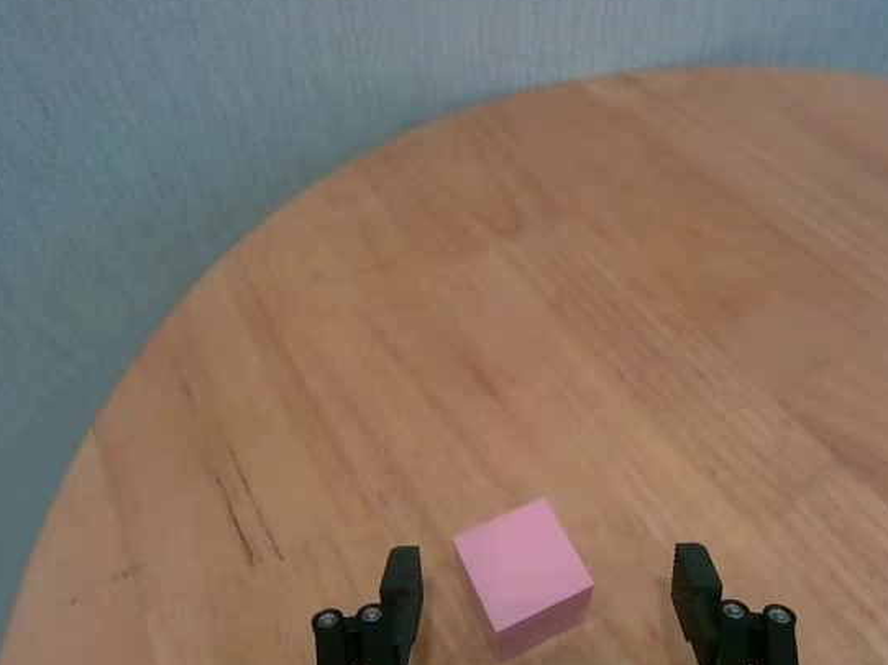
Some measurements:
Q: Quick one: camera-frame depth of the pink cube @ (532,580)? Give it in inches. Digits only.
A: 6.8
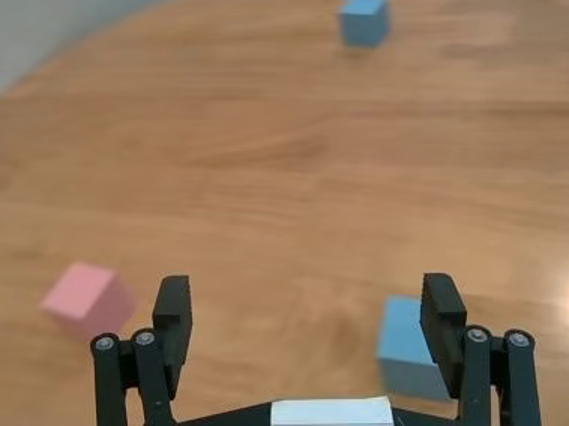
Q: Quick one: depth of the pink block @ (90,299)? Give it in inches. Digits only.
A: 11.8
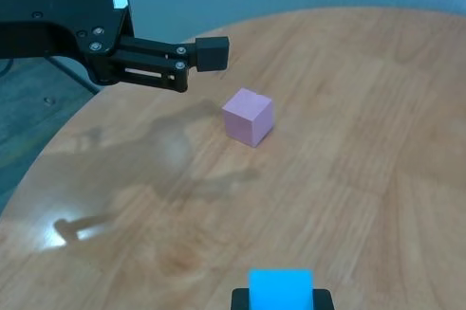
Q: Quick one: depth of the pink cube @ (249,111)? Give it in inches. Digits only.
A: 11.7
